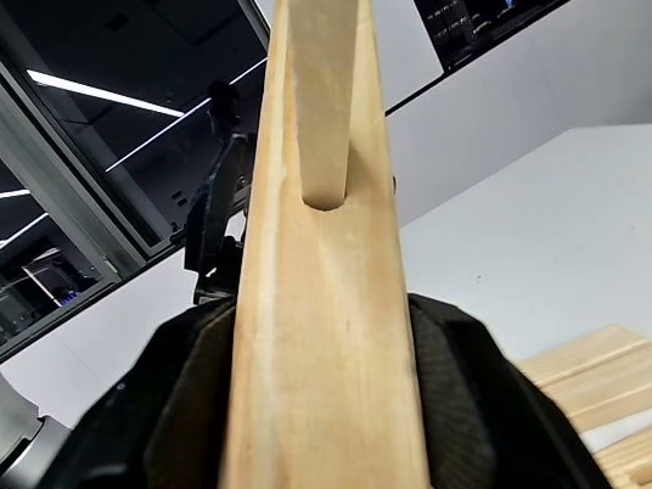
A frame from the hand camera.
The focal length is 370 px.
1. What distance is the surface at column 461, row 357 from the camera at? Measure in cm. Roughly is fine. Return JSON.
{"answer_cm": 6}
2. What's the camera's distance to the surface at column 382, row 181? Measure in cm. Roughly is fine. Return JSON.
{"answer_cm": 10}
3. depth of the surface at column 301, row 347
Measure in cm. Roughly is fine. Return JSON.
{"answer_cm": 8}
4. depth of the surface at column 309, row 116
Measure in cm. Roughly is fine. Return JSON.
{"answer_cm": 8}
